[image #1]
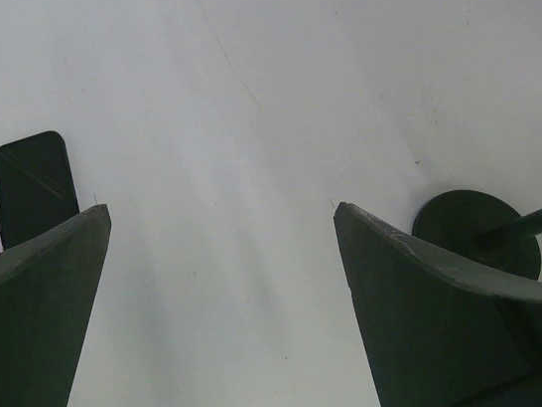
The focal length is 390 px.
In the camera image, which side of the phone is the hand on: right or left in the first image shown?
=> right
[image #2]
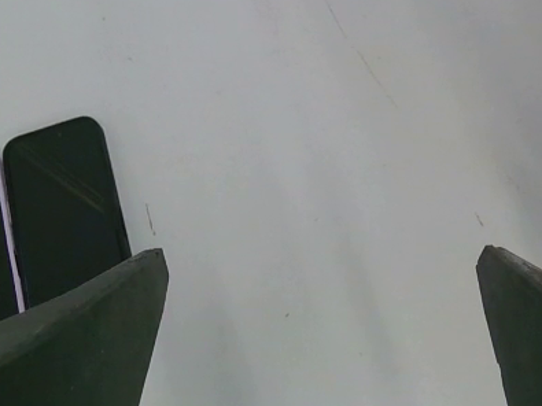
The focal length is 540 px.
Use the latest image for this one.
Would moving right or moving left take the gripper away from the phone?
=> right
